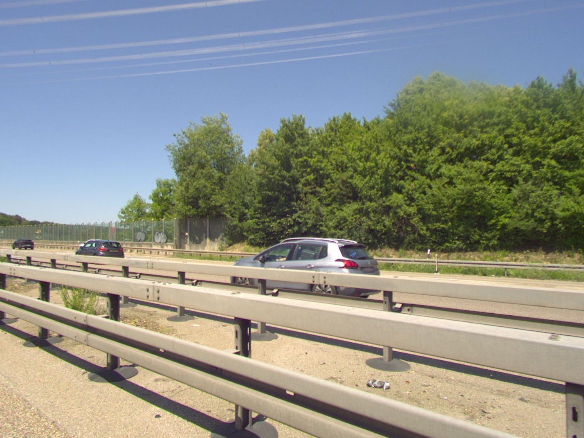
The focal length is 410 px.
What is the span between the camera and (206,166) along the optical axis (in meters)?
40.0

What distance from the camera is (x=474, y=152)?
2914cm

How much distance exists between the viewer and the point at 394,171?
29.8m

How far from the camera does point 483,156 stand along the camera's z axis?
3319 centimetres

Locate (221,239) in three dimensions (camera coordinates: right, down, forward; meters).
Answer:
(-7.09, 2.03, 40.34)

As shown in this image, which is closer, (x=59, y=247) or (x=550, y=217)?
(x=550, y=217)

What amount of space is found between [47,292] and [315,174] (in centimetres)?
2692

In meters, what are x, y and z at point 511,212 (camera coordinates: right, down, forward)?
(13.27, -0.41, 25.66)

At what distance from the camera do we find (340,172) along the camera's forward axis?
32622mm

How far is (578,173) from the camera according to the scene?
24.6 m

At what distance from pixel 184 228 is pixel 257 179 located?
933 cm

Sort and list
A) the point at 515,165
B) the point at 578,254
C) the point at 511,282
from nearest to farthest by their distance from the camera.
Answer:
the point at 511,282, the point at 578,254, the point at 515,165

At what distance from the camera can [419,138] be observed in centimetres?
2972

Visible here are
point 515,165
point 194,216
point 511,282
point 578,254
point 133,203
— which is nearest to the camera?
point 511,282

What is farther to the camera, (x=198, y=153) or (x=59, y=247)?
(x=59, y=247)

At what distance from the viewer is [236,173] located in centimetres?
3912

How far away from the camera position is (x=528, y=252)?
83.6 feet

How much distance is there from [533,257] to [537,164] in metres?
5.83

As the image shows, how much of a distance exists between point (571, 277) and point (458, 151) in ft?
36.6

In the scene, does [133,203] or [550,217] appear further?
[133,203]

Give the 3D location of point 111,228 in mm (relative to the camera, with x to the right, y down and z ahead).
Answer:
(-22269, 1125, 48965)

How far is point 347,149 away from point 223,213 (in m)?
14.4

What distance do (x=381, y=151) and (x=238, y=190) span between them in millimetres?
14748
